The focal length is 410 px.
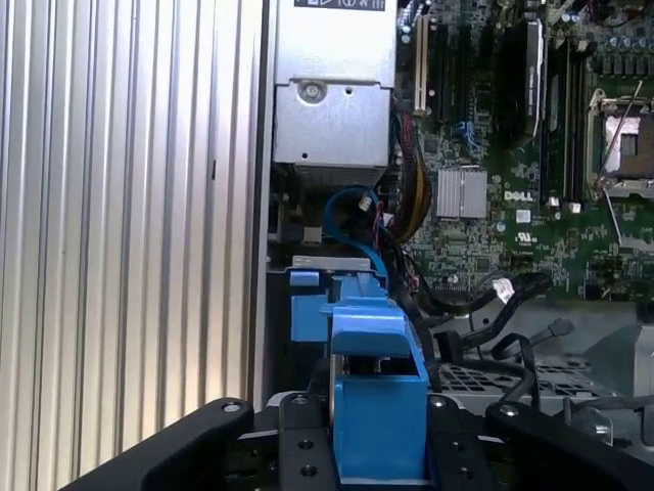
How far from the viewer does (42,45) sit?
38.3 centimetres

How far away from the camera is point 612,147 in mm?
341

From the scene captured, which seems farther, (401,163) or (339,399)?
(401,163)

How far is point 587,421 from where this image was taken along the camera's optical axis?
238 millimetres

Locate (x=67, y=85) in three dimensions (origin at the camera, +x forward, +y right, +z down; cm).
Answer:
(38.3, -24.9, -15.8)

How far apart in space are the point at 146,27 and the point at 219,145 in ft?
0.443

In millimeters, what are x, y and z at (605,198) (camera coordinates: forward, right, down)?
(362, 251, -46)

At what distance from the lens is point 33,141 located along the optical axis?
0.383 metres

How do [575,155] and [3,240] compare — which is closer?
[575,155]

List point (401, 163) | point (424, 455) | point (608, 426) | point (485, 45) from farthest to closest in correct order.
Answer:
point (485, 45) → point (401, 163) → point (608, 426) → point (424, 455)

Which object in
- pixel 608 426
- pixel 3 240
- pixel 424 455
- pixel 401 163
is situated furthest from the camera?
pixel 3 240

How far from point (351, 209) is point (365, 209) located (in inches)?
0.56

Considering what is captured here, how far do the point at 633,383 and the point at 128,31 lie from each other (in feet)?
1.707

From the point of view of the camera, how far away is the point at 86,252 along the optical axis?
38.5 cm

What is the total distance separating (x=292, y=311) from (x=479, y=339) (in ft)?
0.326

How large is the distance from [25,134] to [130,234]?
14.0cm

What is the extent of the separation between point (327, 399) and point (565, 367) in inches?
13.22

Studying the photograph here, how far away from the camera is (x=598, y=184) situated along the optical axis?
1.183ft

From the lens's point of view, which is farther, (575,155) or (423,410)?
(575,155)

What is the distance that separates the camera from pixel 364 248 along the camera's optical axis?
27.9 cm

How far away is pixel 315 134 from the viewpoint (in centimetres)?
21.9

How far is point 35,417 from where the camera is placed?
1.267 ft

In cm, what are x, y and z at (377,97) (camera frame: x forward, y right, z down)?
(22.0, 2.7, -8.3)
